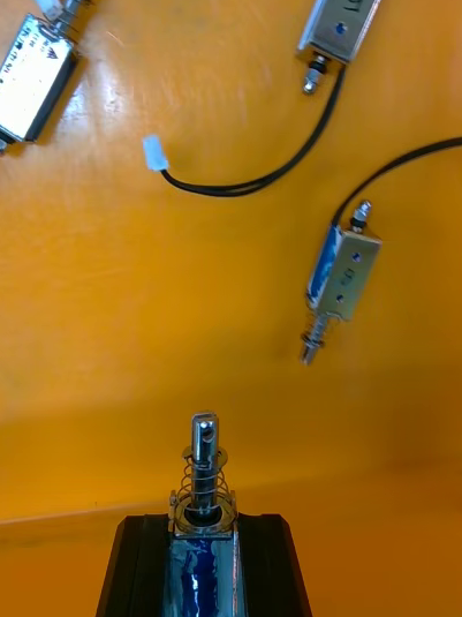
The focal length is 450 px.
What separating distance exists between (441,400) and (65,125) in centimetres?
18.0

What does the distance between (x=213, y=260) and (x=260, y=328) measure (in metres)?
0.032

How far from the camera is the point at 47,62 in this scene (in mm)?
117

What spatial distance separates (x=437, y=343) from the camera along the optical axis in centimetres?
18.5

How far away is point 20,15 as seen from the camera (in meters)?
0.125

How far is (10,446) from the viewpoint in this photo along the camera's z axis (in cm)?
17.6

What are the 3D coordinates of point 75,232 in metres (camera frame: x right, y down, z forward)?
(-0.052, -0.025, 0.149)

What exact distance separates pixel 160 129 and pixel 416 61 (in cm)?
8.3

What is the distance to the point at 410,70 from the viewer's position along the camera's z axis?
14.5 centimetres

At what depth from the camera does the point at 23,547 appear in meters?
0.181

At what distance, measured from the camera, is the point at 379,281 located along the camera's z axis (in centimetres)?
17.1

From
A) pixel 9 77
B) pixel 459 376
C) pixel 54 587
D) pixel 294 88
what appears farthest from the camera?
pixel 459 376

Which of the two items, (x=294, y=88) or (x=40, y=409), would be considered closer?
(x=294, y=88)

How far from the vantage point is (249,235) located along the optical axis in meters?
0.158

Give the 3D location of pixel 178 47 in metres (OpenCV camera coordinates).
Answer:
(-0.016, -0.077, 0.134)

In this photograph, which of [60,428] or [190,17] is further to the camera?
[60,428]

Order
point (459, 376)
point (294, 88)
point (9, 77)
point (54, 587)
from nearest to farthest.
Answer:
point (9, 77), point (294, 88), point (54, 587), point (459, 376)

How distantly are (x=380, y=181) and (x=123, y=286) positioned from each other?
9.5cm

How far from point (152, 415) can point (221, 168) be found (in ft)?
0.322

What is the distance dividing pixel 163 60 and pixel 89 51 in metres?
0.022

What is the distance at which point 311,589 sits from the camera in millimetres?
160

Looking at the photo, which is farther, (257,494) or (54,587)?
(257,494)

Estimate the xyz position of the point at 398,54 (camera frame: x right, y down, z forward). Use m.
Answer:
(0.052, -0.079, 0.143)
